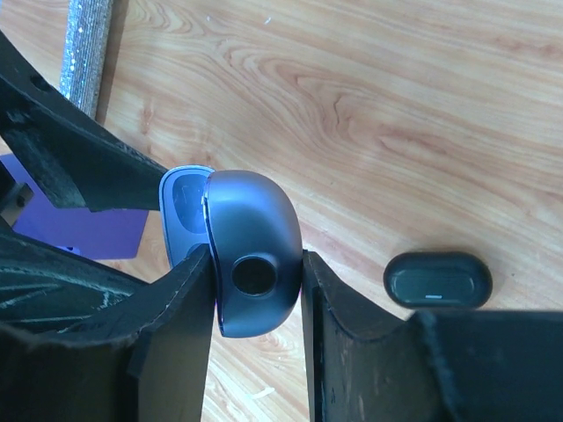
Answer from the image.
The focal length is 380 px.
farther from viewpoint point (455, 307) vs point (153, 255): Point (153, 255).
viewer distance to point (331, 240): 300 millimeters.
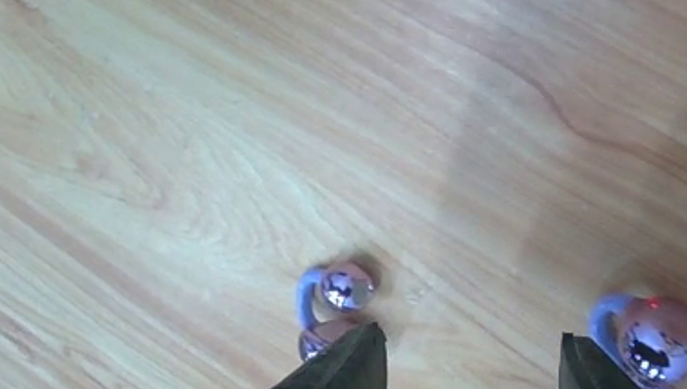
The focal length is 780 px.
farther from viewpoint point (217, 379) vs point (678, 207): Point (217, 379).
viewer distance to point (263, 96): 192 millimeters.
